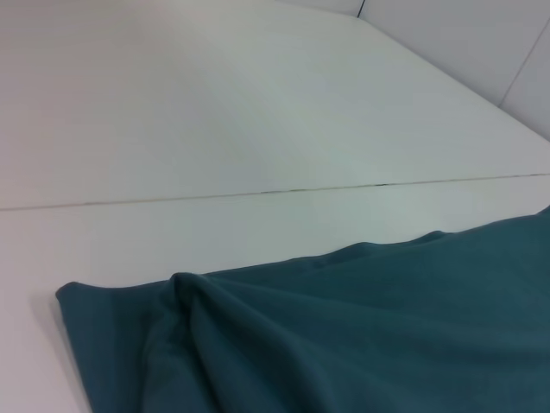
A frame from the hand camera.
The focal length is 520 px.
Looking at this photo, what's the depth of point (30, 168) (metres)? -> around 0.366 metres
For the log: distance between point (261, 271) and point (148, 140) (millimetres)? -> around 174 millimetres
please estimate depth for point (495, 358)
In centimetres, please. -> around 33.6 centimetres
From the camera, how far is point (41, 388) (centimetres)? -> around 23.9 centimetres
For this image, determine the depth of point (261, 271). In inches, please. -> around 13.7 inches
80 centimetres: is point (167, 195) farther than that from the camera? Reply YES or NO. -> NO
